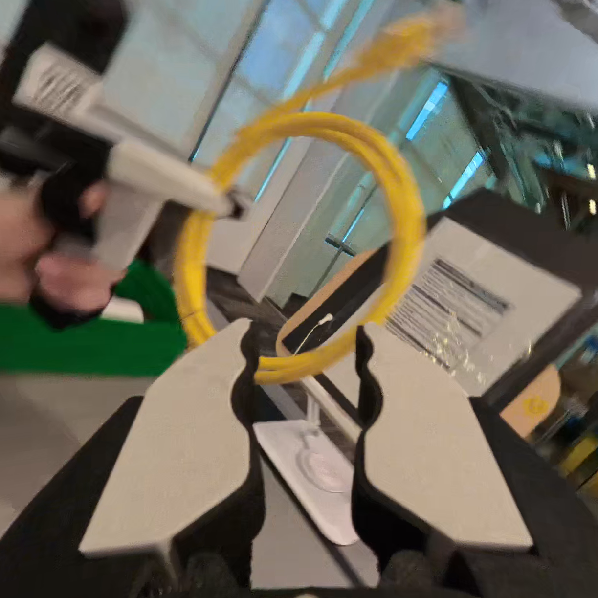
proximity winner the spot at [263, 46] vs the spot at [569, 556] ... spot at [569, 556]
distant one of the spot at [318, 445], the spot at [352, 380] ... spot at [318, 445]
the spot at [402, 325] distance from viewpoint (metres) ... 0.529
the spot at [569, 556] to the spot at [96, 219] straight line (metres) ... 0.224
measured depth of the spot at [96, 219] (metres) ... 0.209
